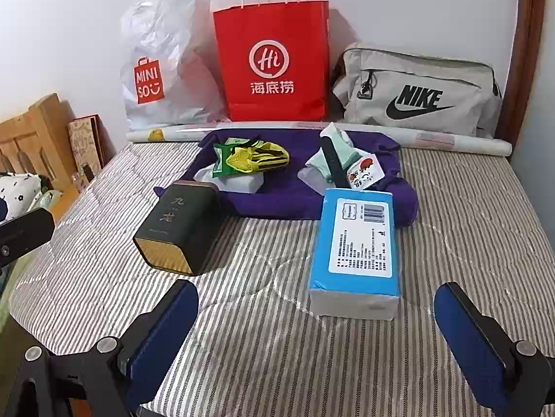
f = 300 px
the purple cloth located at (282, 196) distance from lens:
41.5 centimetres
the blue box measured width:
8.7 centimetres
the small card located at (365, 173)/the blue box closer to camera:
The blue box
